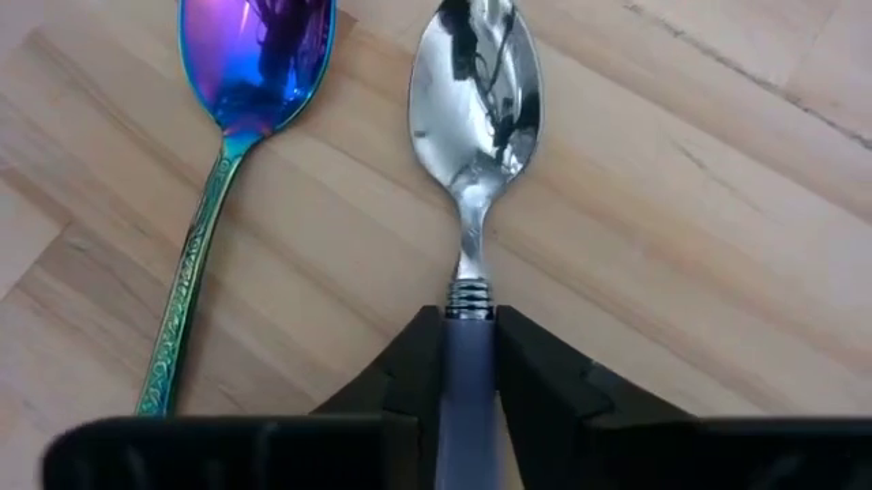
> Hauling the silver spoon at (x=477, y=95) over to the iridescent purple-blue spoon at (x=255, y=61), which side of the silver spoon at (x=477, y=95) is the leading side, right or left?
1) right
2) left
2) left
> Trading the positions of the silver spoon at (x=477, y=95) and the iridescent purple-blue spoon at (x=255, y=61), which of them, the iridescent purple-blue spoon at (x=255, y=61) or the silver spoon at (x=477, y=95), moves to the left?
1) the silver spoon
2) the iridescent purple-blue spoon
1) the silver spoon
